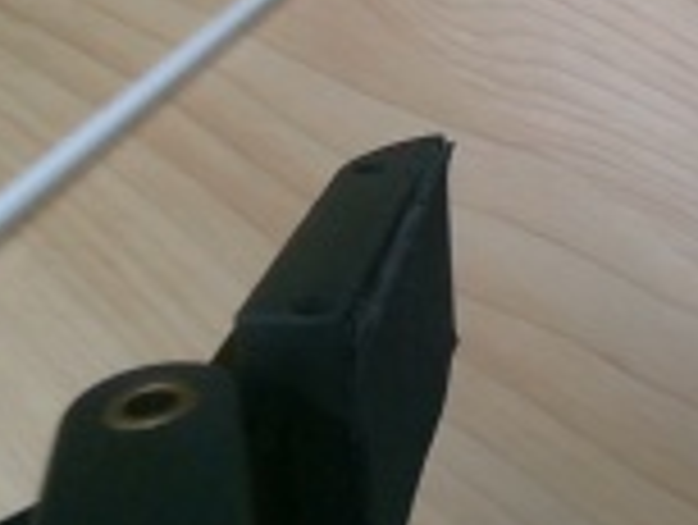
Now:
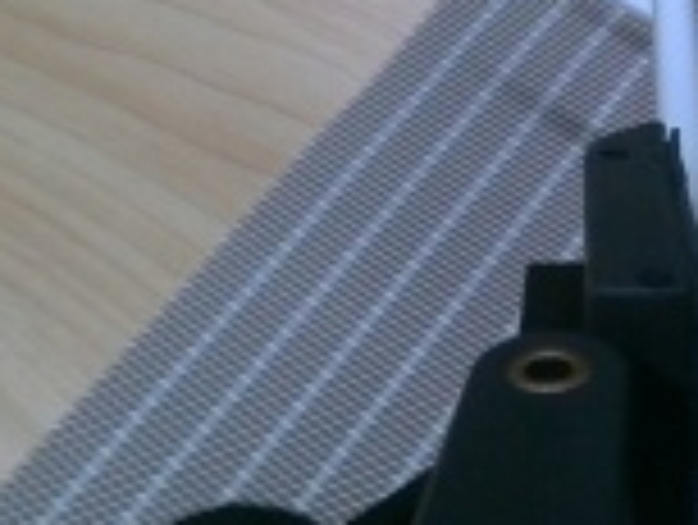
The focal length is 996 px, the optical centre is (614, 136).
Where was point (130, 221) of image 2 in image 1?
out of view
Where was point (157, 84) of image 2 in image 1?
[568, 366]
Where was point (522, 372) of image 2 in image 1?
on the gripper
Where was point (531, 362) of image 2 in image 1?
on the gripper
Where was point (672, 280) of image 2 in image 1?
on the gripper
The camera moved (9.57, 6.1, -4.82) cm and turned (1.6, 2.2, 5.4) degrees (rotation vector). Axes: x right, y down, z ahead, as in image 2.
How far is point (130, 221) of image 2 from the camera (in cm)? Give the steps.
Same point in image 1: out of view, so can't triangulate
Depth by eye ≈ 21.5 cm
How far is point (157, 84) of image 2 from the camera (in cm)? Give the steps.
Same point in image 1: (568, 366)
Lens distortion: small
Without the rotation = (568, 366) rotated by (-1.6, -2.2, -5.4) degrees = (553, 401)
Shift in x = 553 - 157 = 396 px
Pixels from centre = 553 - 614 = -61 px
Depth = (focal length * move right - pixels from centre * move ahead) / shift = (996 * 9.57 - (-61) * (-4.82)) / 396 = (9531.72 - 294.02) / 396 = 9237.7 / 396 = 23.3 cm
